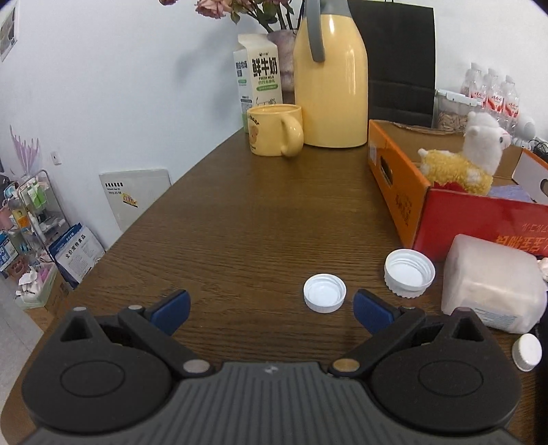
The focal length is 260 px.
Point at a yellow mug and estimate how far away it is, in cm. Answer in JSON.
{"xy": [274, 127], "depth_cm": 38.3}
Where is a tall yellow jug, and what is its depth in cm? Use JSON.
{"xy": [329, 56], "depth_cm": 33.8}
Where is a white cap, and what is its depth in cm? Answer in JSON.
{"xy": [324, 291], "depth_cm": 17.5}
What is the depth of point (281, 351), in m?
0.150
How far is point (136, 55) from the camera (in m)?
0.615
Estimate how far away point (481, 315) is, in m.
0.125
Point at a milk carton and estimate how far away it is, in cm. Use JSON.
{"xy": [256, 56], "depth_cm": 42.6}
